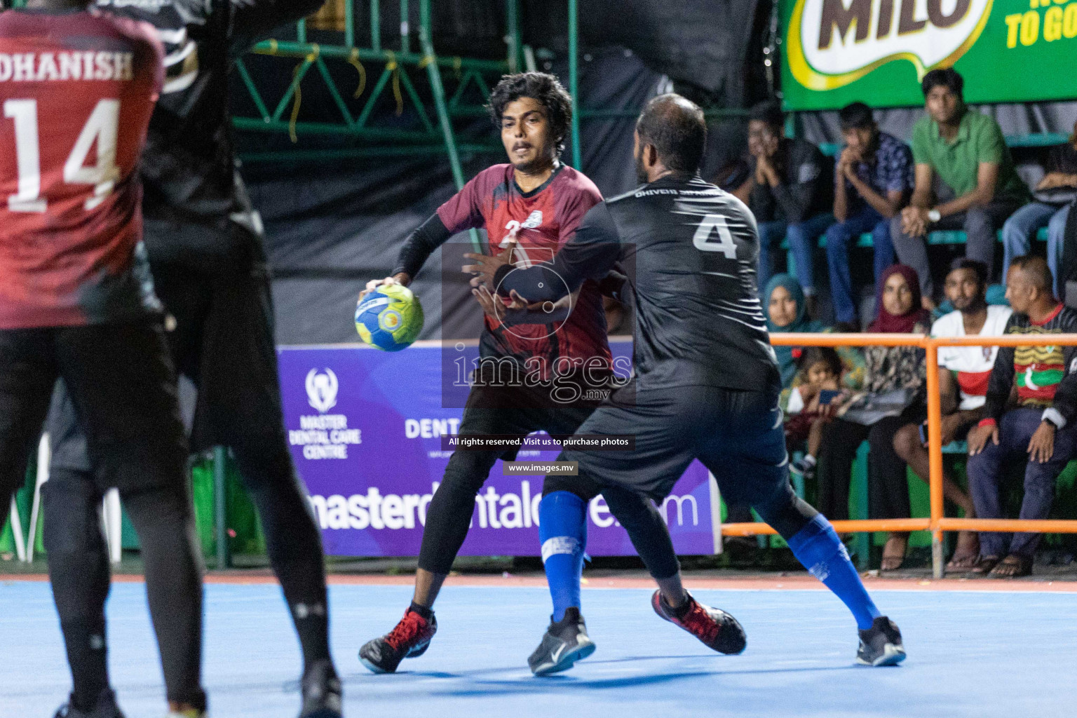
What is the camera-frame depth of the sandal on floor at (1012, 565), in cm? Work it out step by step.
Edges: (986, 576), (1032, 571)
Physical span across the view ≈ 25.4 cm
Span in pixels = √((1032 − 986)² + (576 − 571)²) = 46 px
Focal length ≈ 2860 px
Depth = focal length × physical span ÷ span in pixels = 2860 × 25.4 ÷ 46 = 1579.2 cm
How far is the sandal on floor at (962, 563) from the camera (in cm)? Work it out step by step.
Edges: (946, 565), (976, 562)
Physical span across the view ≈ 17.6 cm
Span in pixels = √((976 − 946)² + (565 − 562)²) = 30 px
Depth = focal length × physical span ÷ span in pixels = 2860 × 17.6 ÷ 30 = 1677.9 cm
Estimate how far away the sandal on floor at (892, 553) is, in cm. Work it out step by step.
Edges: (897, 532), (890, 570)
Physical span across the view ≈ 23.1 cm
Span in pixels = √((897 − 890)² + (570 − 532)²) = 39 px
Depth = focal length × physical span ÷ span in pixels = 2860 × 23.1 ÷ 39 = 1694.0 cm
